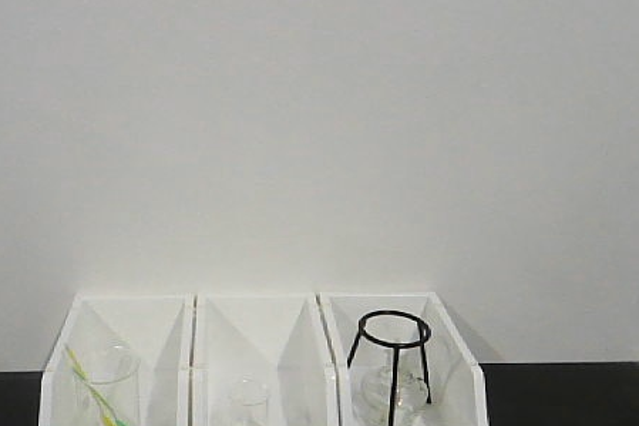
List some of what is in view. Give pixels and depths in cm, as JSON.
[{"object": "clear round glass flask", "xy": [372, 406], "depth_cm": 84.0}, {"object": "small glass beaker", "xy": [251, 395], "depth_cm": 88.2}, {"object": "yellow green stirring stick", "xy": [107, 415], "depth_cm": 83.6}, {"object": "large glass beaker", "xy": [103, 378], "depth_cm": 92.1}, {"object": "black wire tripod stand", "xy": [417, 344], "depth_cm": 93.5}]
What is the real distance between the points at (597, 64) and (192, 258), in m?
0.530
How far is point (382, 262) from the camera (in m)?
0.897
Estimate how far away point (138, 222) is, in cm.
87.1
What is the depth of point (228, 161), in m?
0.844
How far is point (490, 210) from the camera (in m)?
0.881
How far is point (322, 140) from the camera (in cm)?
83.5
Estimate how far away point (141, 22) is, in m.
0.771
